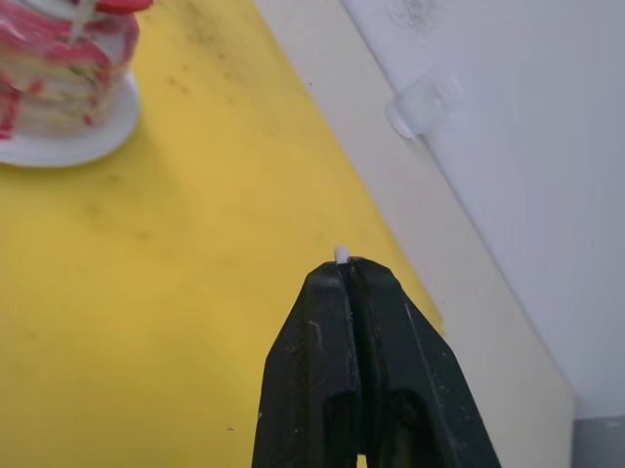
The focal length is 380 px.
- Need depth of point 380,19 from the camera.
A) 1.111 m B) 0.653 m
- B
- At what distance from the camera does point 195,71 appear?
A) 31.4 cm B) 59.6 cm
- A
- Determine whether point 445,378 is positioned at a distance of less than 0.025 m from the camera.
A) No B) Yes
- A
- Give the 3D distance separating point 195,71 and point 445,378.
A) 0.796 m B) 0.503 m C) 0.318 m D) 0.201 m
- C
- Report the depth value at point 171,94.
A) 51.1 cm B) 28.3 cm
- B
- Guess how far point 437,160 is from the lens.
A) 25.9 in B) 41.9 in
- A
